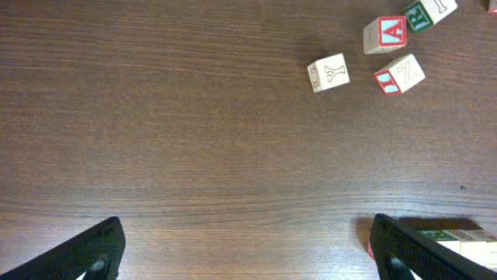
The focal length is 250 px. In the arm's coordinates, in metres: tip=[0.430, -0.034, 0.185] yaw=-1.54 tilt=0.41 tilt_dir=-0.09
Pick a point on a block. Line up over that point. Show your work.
Block: pixel (328, 73)
Where the gripper would land: (238, 162)
Gap right in the image ≈ 0.090 m
Gap up in the image ≈ 0.095 m
Image right, in the arm's axes = (cos(yaw), sin(yaw)) = (cos(-1.54), sin(-1.54)) = (0.031, -1.000)
Image up, in the arm's axes = (-sin(yaw), cos(yaw)) = (1.000, 0.031)
Move = gap right * image right + gap up * image up = 0.090 * (0.031, -1.000) + 0.095 * (1.000, 0.031) = (0.098, -0.087) m
Goal = tip + move = (0.430, -0.034) + (0.098, -0.087) = (0.528, -0.121) m
Distance to move = sqrt(0.098^2 + (-0.087)^2) = 0.131 m
Lined up before moving (within 0.02 m)? 0.131 >= 0.02, so no
